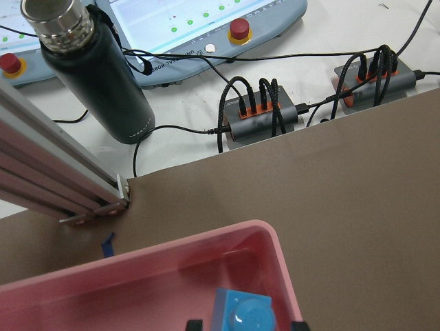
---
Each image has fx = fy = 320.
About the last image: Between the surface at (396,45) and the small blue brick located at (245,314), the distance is 513 millimeters.
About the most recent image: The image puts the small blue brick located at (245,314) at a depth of 150 millimeters.
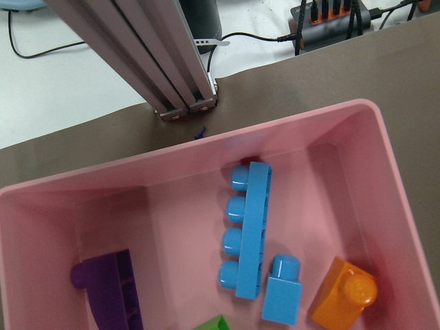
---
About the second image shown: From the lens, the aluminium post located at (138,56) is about 228 millimeters away.
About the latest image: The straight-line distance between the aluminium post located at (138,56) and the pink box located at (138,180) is 139 millimeters.
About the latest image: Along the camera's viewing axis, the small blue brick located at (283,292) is 295 millimeters out.
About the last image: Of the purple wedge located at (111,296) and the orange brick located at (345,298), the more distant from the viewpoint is the purple wedge.
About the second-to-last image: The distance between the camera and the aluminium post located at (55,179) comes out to 231 millimeters.
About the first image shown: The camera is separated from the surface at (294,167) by 334 millimeters.
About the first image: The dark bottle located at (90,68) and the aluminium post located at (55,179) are 135 millimeters apart.
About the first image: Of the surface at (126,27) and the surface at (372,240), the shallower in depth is the surface at (372,240).
